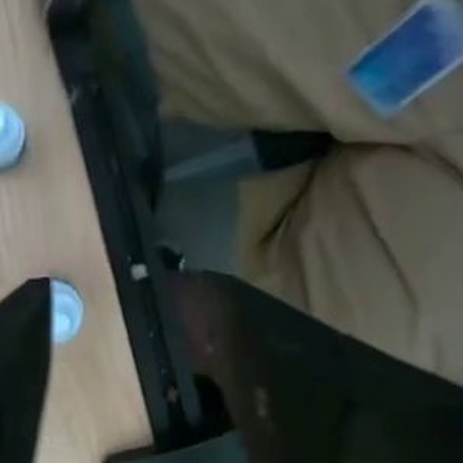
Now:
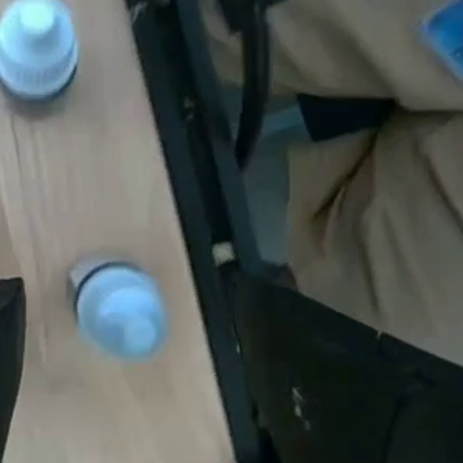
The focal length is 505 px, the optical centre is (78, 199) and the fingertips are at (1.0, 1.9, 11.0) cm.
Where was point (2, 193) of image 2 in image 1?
out of view
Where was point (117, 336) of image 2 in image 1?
[60, 334]
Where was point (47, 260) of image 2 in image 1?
[8, 280]
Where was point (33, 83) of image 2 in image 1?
out of view
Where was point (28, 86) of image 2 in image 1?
out of view
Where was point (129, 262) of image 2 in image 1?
[68, 280]
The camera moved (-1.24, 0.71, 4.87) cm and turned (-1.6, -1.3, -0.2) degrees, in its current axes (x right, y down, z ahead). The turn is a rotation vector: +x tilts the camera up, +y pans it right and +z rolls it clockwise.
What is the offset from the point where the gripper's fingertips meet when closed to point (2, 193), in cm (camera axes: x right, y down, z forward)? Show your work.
Match in image 1: out of view, so can't triangulate
Depth ≈ 12.8 cm
Right of the camera = (x − centre x) × depth ÷ focal length = (2 − 78) × 12.8 ÷ 505 = -1.9 cm
Down from the camera = (y − centre y) × depth ÷ focal length = (193 − 199) × 12.8 ÷ 505 = -0.2 cm
From the fingertips = (right, down, depth) − fingertips = (-1.9, -0.2, 12.8) − (1.0, 1.9, 11.0) = (-2.9, -2.1, 1.8) cm
Between the fingers? no
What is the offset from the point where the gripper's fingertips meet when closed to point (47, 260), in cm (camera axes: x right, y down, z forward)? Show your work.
Match in image 1: (8, 280)
Lens distortion: small
With the camera's turn undone = (8, 280) rotated by (1.6, 1.3, 0.2) degrees = (20, 265)
Shift in x = 20 − 47 = -27 px
Pixels from centre = 20 − 78 = -58 px
Depth = (focal length × move right − pixels from centre × move ahead) ÷ shift = (505 × (-1.24) − (-58) × 4.87) ÷ (-27) = (-626.2 − (-282.46)) ÷ (-27) = -343.74 ÷ (-27) = 12.7 cm
Right of the camera = (x − centre x) × depth ÷ focal length = (47 − 78) × 12.7 ÷ 505 = -0.8 cm
Down from the camera = (y − centre y) × depth ÷ focal length = (260 − 199) × 12.7 ÷ 505 = 1.5 cm
From the fingertips = (right, down, depth) − fingertips = (-0.8, 1.5, 12.7) − (1.0, 1.9, 11.0) = (-1.8, -0.4, 1.7) cm
Between the fingers? no
